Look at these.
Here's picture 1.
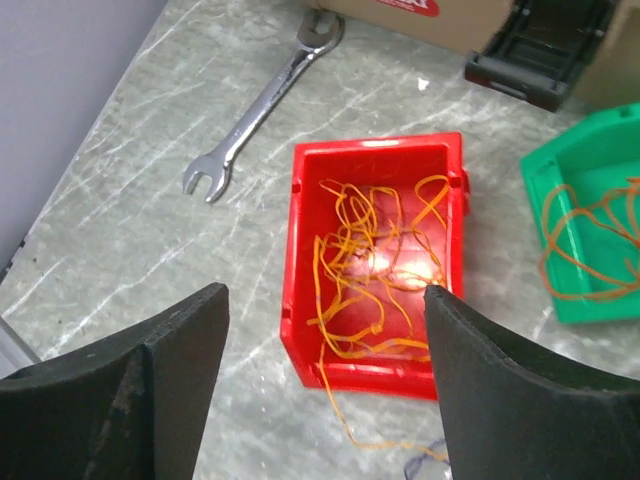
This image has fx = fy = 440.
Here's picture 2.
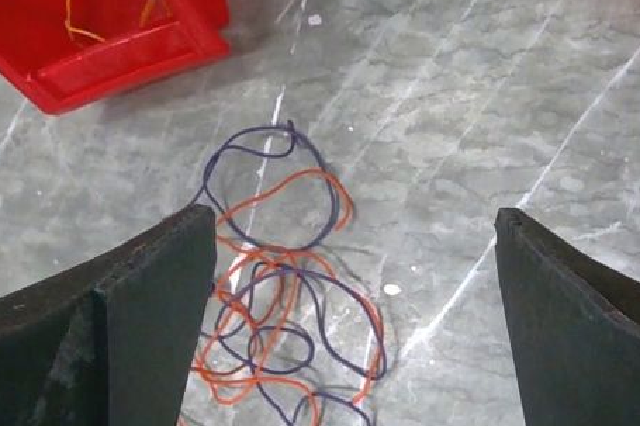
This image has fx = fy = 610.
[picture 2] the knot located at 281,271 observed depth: 317 millimetres
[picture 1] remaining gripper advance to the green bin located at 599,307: 54 millimetres
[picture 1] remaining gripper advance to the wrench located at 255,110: 288 millimetres
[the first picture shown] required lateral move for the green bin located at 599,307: right
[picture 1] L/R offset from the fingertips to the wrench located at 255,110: 79 millimetres to the left
